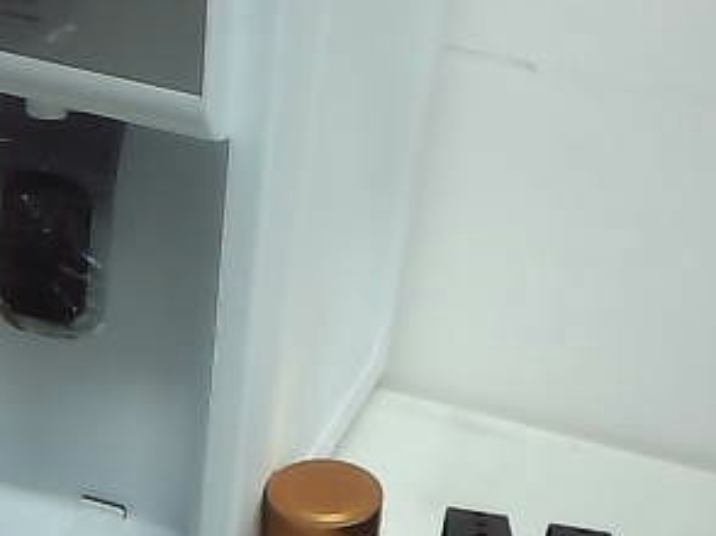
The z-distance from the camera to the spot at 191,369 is 400 mm.
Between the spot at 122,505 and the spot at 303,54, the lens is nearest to the spot at 303,54.
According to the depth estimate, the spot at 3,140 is 369 mm from the camera.
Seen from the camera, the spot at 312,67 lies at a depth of 371 mm.
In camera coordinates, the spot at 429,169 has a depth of 595 mm.
